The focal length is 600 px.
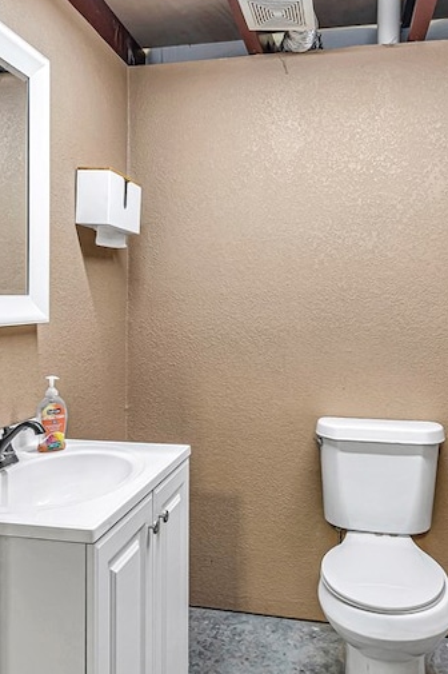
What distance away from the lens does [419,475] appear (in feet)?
7.29

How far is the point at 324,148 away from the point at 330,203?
22 cm

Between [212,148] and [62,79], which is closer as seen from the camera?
[62,79]

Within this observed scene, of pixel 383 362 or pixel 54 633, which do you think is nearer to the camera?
pixel 54 633

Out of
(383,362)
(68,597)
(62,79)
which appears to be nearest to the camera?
(68,597)

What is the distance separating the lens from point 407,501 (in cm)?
223

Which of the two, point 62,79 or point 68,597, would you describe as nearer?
point 68,597

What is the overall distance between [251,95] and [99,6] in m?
0.68

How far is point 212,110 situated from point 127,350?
1.08m

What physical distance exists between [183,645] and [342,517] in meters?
0.78

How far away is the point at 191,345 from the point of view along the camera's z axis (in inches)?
100

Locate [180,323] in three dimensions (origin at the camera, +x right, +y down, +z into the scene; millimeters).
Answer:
(-181, -63, 2545)

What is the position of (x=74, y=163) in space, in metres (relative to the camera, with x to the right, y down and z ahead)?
(-0.53, -0.62, 2.10)

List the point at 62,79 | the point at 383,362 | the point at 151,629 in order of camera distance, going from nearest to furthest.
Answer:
1. the point at 151,629
2. the point at 62,79
3. the point at 383,362

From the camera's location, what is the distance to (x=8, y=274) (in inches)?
67.6

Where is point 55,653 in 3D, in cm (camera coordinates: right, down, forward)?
(-32, 59, 118)

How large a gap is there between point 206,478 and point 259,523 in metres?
0.29

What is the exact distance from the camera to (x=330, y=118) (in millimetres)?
2349

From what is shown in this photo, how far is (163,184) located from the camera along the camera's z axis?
2537 millimetres

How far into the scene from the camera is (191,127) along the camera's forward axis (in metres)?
2.49

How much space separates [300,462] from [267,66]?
1629 mm

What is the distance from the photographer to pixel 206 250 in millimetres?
2497

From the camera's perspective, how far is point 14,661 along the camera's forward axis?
121 centimetres
